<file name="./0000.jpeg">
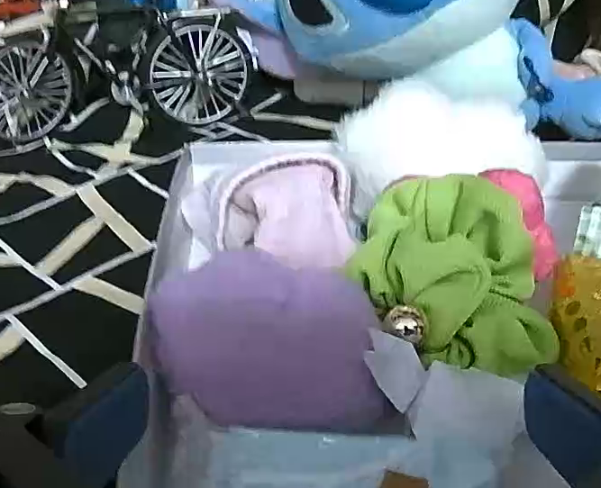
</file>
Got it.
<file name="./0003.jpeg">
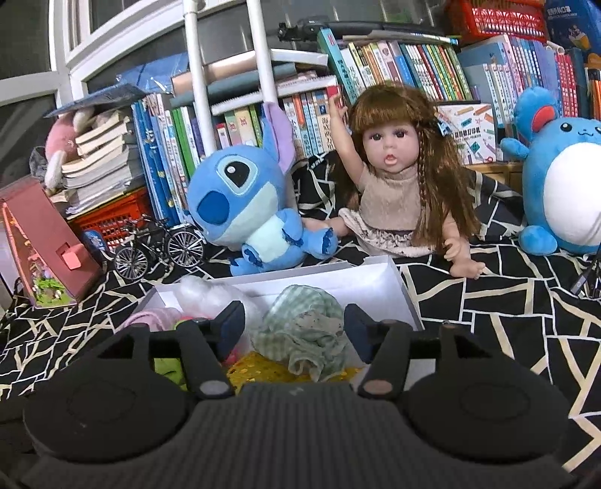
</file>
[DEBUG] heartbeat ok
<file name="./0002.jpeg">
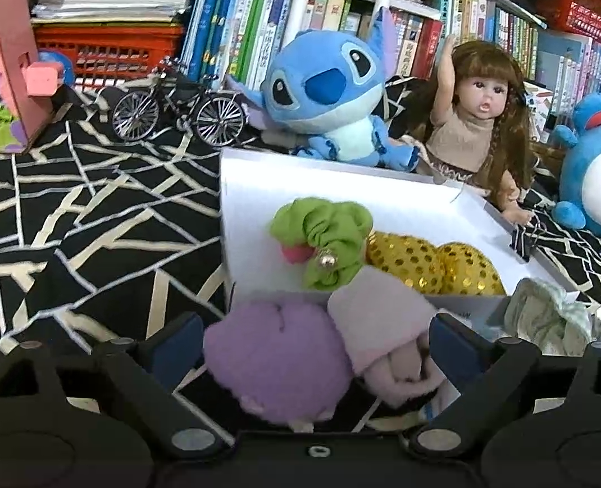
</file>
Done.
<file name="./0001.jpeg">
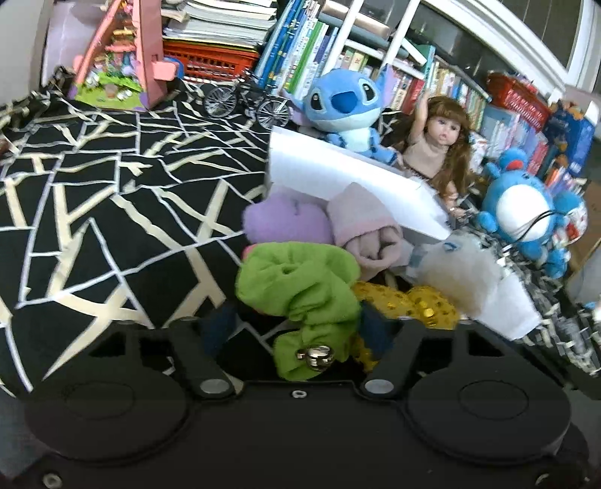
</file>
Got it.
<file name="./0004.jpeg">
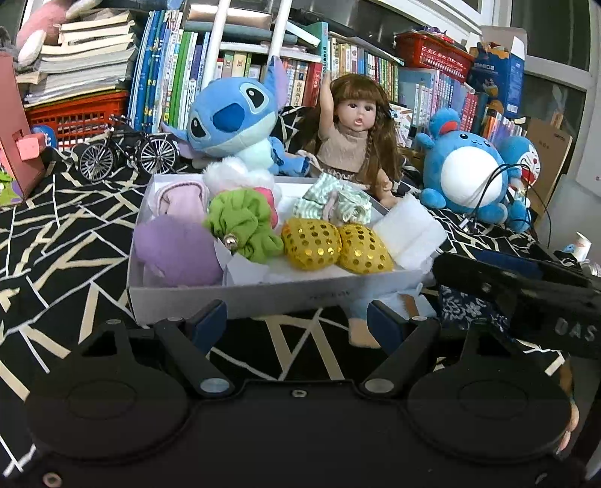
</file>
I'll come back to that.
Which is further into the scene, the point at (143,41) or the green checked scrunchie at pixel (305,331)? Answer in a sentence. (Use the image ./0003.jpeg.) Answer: Of the pair the point at (143,41) and the green checked scrunchie at pixel (305,331), the one farther out is the point at (143,41).
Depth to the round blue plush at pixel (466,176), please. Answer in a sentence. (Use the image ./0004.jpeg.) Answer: Along the camera's viewing axis, the round blue plush at pixel (466,176) is 19.1in out.
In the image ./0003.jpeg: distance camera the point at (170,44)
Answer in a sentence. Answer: Seen from the camera, the point at (170,44) lies at a depth of 20.7in.
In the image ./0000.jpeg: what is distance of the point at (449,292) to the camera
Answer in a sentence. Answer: The range from the camera to the point at (449,292) is 8.5in.
